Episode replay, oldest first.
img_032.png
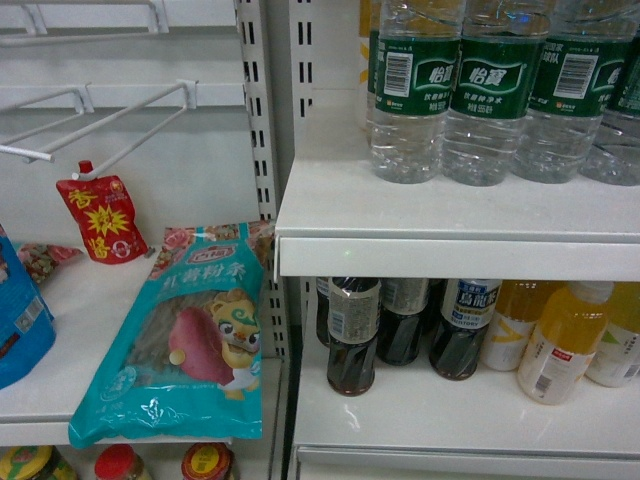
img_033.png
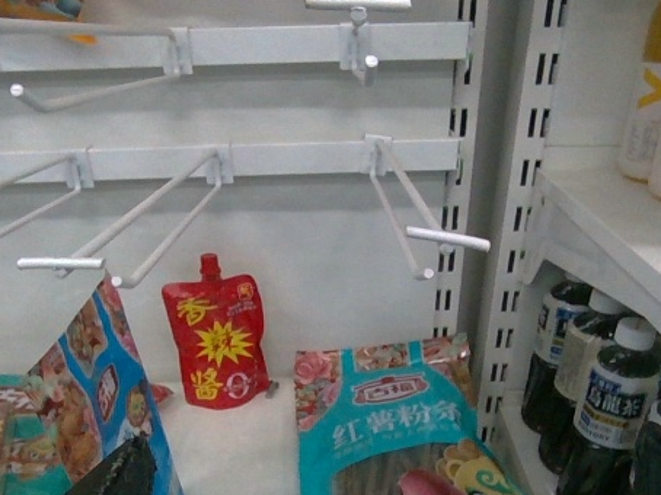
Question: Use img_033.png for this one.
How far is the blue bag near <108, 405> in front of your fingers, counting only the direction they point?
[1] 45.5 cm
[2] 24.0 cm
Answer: 2

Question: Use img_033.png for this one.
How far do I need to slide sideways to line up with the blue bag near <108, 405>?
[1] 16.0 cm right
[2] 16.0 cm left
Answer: 2

